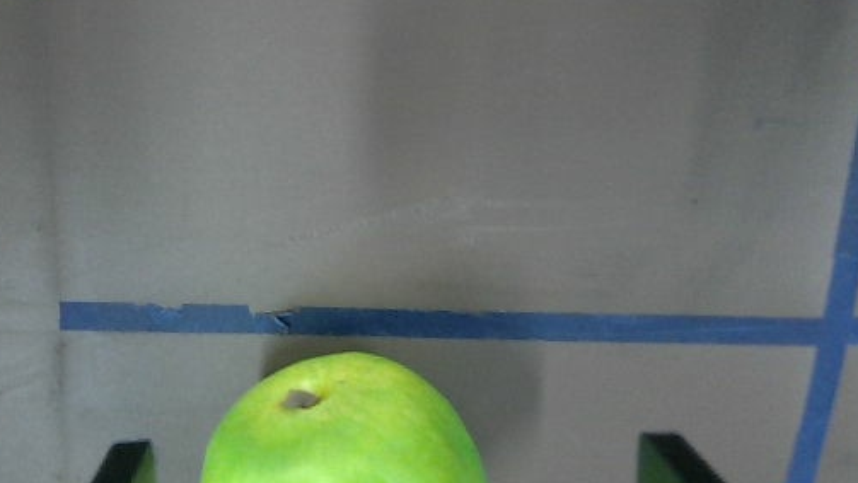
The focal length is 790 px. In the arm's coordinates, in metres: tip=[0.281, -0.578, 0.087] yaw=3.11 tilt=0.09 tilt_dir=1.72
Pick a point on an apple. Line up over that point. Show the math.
Apple: at (342, 471)
Where the gripper would land: (366, 294)
Error right in the image ≈ -0.009 m
Error up in the image ≈ -0.024 m
Image right, in the arm's axes = (cos(yaw), sin(yaw)) = (cos(3.11), sin(3.11)) = (-1.000, 0.032)
Image up, in the arm's axes = (-sin(yaw), cos(yaw)) = (-0.032, -1.000)
Move = error right * image right + error up * image up = -0.009 * (-1.000, 0.032) + (-0.024) * (-0.032, -1.000) = (0.010, 0.024) m
Target = tip + move = (0.281, -0.578) + (0.010, 0.024) = (0.291, -0.554) m
Length of the move = sqrt(0.010^2 + 0.024^2) = 0.026 m
Lined up already (within 0.02 m)? 0.026 >= 0.02, so no
